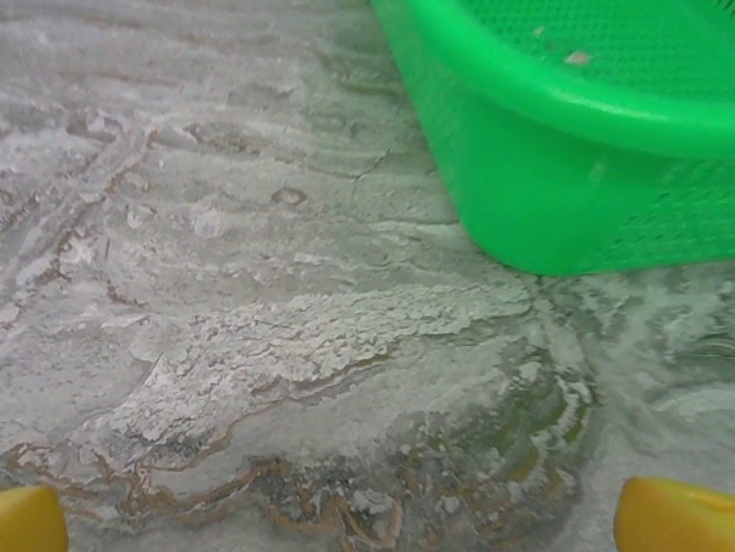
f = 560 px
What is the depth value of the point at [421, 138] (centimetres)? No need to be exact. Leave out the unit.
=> 27
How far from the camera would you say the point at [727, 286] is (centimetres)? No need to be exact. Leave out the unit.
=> 23
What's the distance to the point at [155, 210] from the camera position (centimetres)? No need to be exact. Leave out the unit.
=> 23
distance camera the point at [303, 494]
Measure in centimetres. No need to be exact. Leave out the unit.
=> 16
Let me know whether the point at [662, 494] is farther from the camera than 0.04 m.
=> Yes
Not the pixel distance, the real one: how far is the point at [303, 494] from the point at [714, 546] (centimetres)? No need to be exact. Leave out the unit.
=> 11
